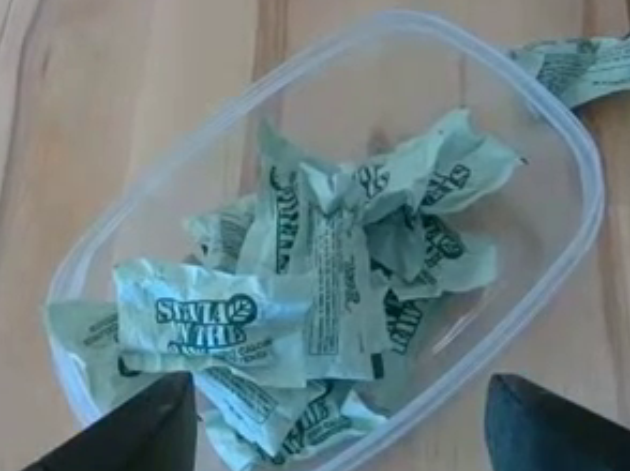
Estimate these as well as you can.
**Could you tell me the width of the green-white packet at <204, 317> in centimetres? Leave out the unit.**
2.6

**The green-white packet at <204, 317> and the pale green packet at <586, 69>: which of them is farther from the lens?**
pale green packet

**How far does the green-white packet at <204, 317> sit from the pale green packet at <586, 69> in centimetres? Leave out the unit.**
14.3

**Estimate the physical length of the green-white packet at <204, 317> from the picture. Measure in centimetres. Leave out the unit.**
4.8

